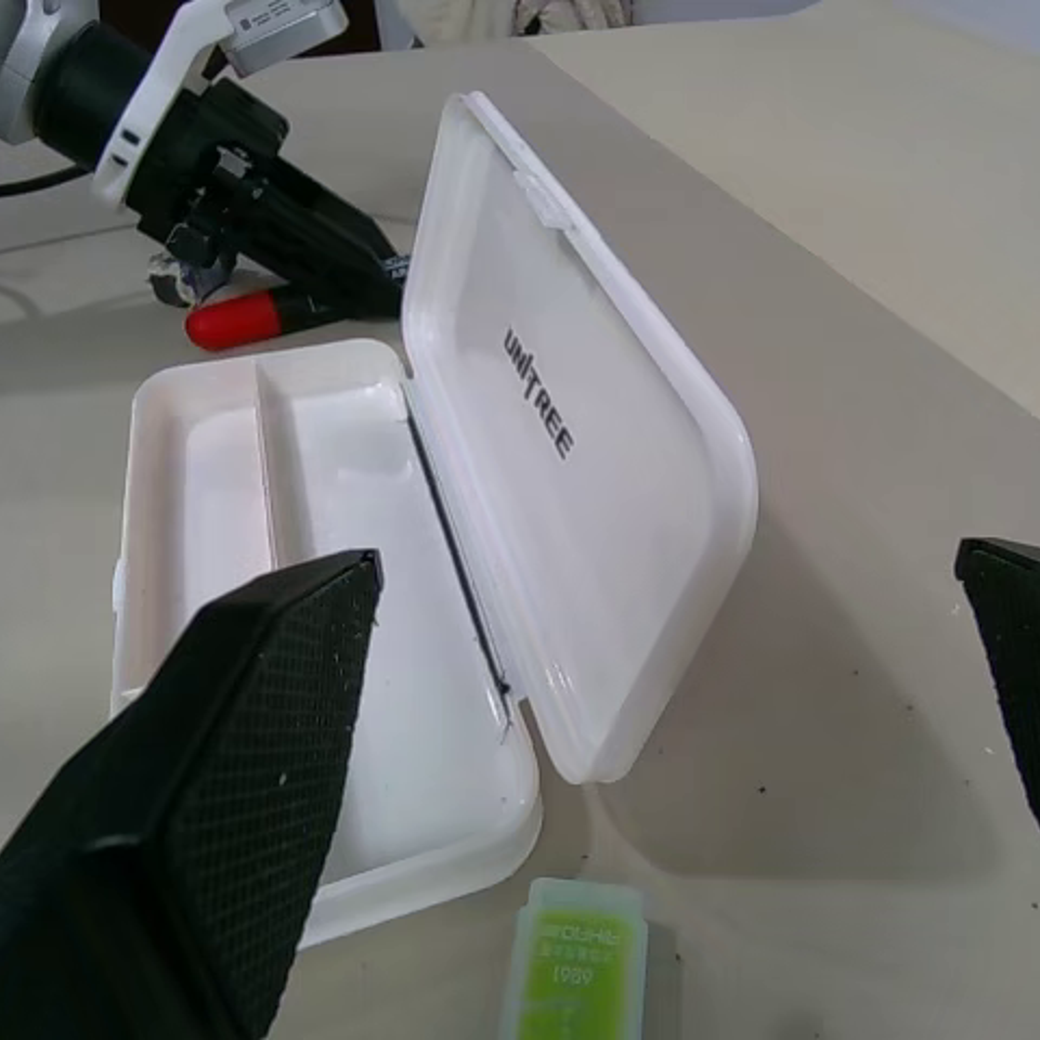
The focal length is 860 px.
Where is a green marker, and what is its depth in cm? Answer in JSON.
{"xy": [583, 932], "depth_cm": 16.2}
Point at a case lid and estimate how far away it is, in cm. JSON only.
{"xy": [594, 464], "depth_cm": 18.1}
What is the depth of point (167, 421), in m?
0.29
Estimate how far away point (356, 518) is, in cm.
26.7
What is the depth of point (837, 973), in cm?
17.5
